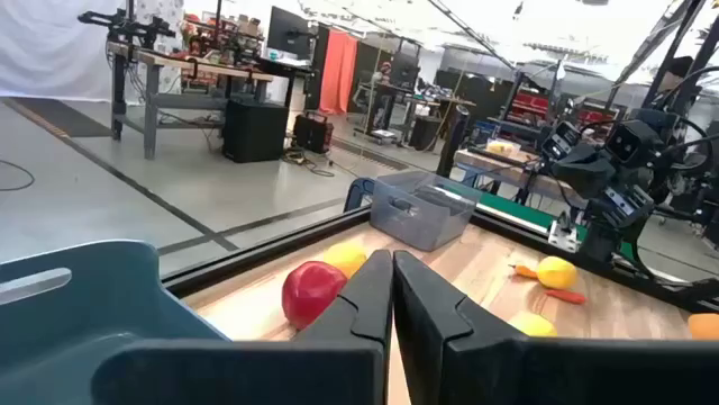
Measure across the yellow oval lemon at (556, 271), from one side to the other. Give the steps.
Real size ≈ 4.6 cm
Edge pixels: (549, 287), (562, 260)
Apparent size = √((562 - 549)² + (287 - 260)²) = 30 px
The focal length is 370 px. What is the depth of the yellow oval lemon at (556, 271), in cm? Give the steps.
Depth = focal length × real size / apparent size = 370 × 4.6 / 30 = 56.7 cm
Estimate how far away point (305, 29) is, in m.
4.532
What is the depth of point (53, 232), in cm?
187.1
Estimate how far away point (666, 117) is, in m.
0.531
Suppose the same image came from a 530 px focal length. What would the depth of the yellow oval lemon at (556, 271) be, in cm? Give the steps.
Depth = focal length × real size / apparent size = 530 × 4.6 / 30 = 81.3 cm
